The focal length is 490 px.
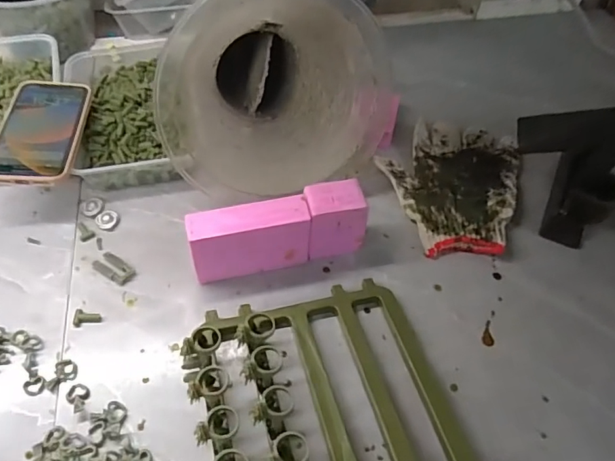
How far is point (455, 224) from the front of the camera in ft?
1.705

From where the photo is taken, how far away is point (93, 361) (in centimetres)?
41.1

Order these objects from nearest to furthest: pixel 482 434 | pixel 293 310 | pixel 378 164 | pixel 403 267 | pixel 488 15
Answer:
pixel 482 434, pixel 293 310, pixel 403 267, pixel 378 164, pixel 488 15

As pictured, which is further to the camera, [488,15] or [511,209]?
[488,15]

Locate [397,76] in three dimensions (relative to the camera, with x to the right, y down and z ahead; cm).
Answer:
(12.2, -21.0, 68.0)

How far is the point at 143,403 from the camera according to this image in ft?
1.284

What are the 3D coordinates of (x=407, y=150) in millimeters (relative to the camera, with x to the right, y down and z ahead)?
(118, -95, 592)

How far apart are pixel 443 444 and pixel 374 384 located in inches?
2.51

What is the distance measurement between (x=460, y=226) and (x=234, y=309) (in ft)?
0.812

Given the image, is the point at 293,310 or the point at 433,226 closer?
the point at 293,310

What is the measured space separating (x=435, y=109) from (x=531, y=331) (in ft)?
1.010

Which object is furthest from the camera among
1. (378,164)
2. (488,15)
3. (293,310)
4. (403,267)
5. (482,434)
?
(488,15)

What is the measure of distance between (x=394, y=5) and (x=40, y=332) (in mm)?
791

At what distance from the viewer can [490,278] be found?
49.2cm

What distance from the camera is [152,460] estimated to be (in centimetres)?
36.5

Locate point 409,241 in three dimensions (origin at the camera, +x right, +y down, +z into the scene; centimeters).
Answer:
(10.3, 1.2, 50.9)

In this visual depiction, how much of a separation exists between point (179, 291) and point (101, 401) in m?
0.116

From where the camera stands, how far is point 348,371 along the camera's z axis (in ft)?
1.361

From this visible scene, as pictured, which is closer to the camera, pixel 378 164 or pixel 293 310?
pixel 293 310

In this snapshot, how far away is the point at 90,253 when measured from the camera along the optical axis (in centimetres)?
47.5

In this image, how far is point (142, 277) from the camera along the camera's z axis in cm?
46.5

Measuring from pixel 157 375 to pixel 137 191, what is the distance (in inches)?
8.69

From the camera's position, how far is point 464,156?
59.2cm
